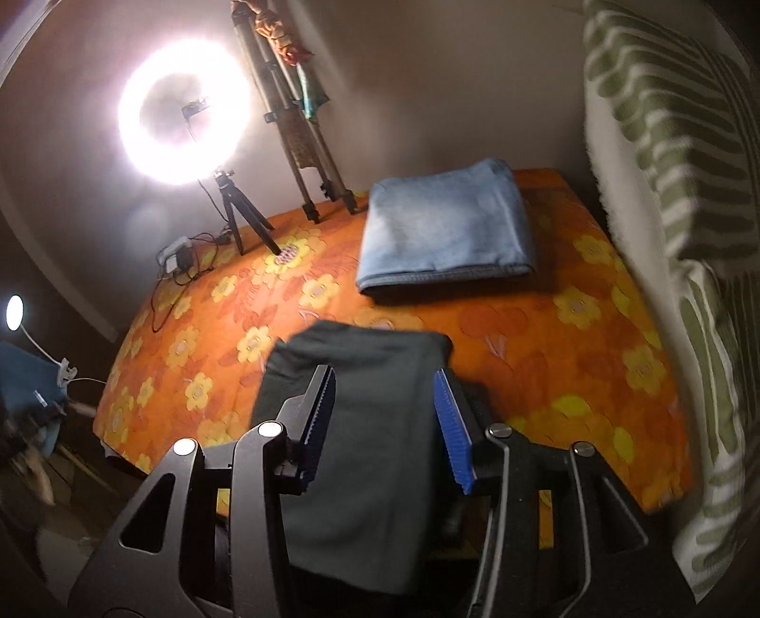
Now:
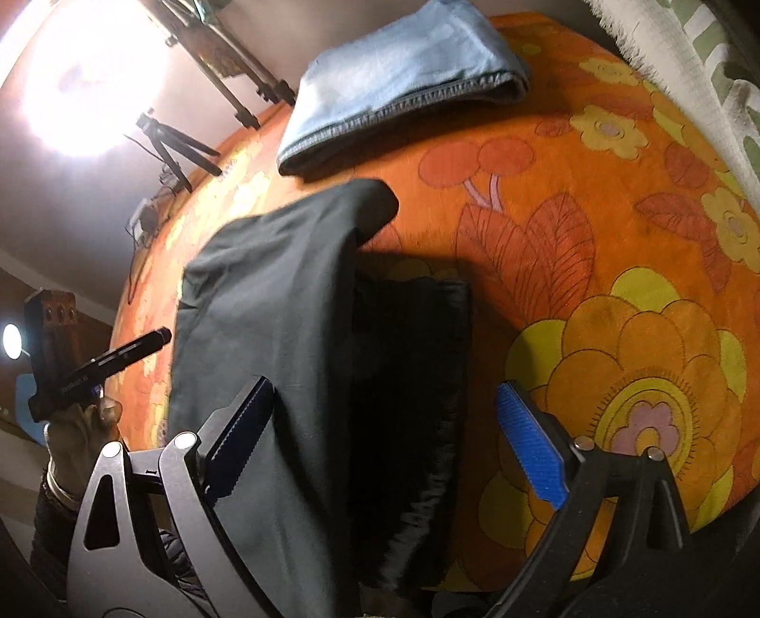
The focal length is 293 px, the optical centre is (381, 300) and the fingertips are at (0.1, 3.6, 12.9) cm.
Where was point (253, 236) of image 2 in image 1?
[348, 342]
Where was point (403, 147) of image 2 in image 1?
[448, 299]
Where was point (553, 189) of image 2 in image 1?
[534, 348]
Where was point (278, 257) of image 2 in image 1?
[380, 368]
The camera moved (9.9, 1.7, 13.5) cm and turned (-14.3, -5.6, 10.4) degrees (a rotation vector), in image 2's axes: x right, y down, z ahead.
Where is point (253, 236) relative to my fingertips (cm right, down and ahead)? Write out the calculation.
In image 1: (348, 342)
Lens distortion: too large to triangulate
Depth by eye ≈ 20.2 cm
Right of the camera ≈ -9.6 cm
Down from the camera ≈ -4.7 cm
Offset = (right, down, depth) - fingertips = (-9.6, -4.7, 20.2) - (0.1, 3.6, 12.9) = (-9.7, -8.3, 7.3) cm
Would closing now pinch that exact spot? no
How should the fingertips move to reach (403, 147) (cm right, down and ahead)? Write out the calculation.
In image 1: (448, 299)
Lens distortion: large, but it mostly cancels out here
Without the rotation = (448, 299) rotated by (14.3, 5.6, -10.4) degrees = (474, 208)
Parallax in x = 474 - 403 = 71 px
Pixels from centre = 474 - 381 = 93 px
Depth = (focal length × move right - pixels from centre × move ahead) / parallax = (293 × 9.9 - 93 × 13.5) / 71 = (2900.7 - 1255.5) / 71 = 1645.2 / 71 = 23.2 cm
Right of the camera ≈ 1.9 cm
Down from the camera ≈ -13.4 cm
Offset = (right, down, depth) - fingertips = (1.9, -13.4, 23.2) - (0.1, 3.6, 12.9) = (1.8, -17.0, 10.3) cm
Would closing now pinch that exact spot? no
